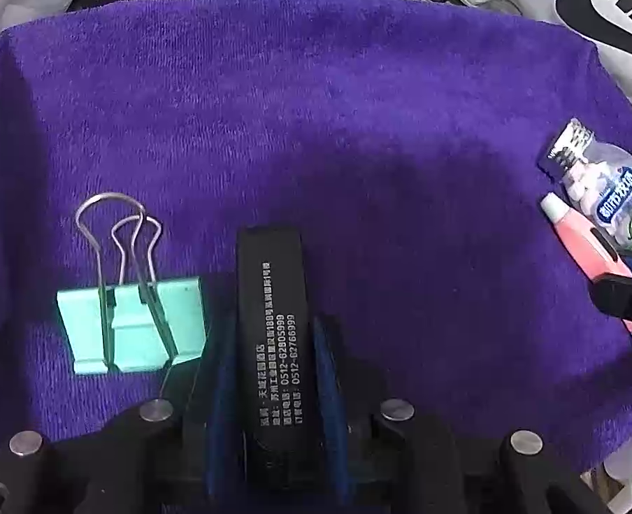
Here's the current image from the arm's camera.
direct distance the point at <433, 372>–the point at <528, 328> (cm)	4.6
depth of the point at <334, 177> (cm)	16.3
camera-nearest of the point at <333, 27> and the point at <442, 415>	point at <442, 415>
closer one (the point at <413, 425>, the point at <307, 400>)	point at <413, 425>
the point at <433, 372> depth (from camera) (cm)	13.5
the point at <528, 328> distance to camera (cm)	14.9
